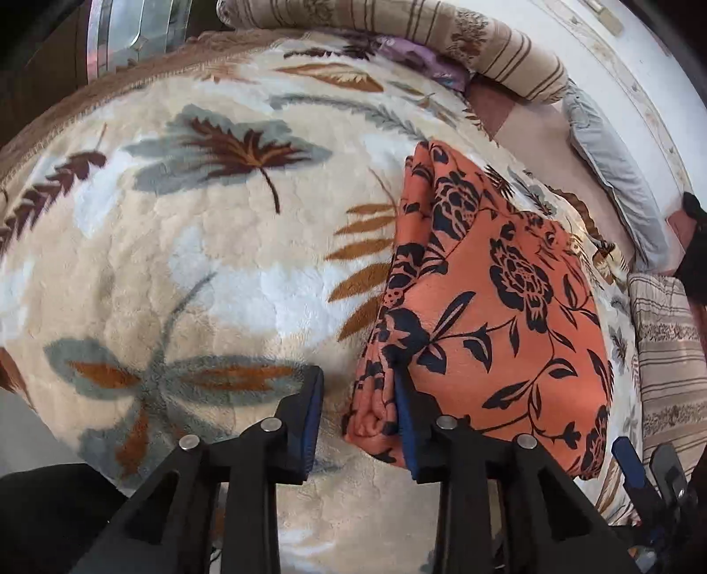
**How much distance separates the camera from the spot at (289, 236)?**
Approximately 5.9in.

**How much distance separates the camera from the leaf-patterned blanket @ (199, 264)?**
Approximately 4.8in.

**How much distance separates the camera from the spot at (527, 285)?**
Approximately 6.1in.

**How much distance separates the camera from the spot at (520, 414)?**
Approximately 4.7in.

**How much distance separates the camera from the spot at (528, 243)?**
Approximately 7.3in.

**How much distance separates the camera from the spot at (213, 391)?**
Approximately 4.1in.

